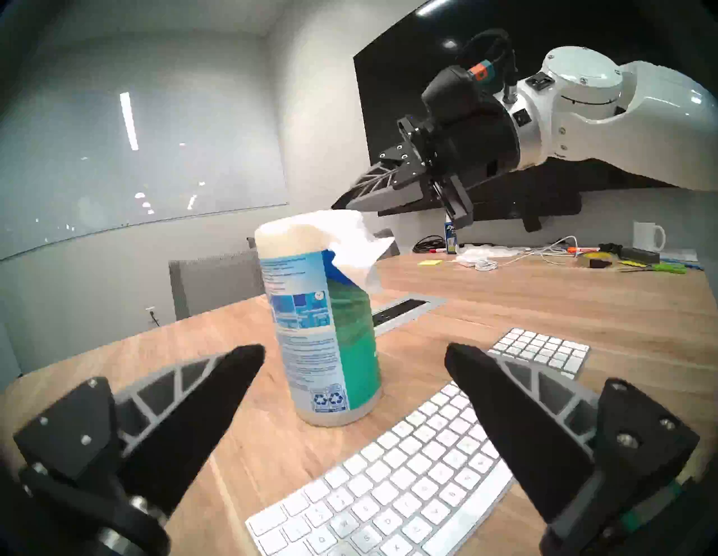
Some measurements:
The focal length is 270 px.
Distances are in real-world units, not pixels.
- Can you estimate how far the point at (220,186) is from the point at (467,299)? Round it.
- About 2.55 metres.
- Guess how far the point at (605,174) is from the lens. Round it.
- About 0.73 metres.
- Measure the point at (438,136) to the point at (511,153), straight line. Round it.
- About 0.06 metres.
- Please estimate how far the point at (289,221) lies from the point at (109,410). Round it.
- About 0.20 metres.
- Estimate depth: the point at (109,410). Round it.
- About 0.05 metres.
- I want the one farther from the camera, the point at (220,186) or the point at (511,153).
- The point at (220,186).
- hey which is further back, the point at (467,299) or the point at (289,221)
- The point at (467,299).
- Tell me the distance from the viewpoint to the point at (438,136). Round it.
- About 0.22 metres.
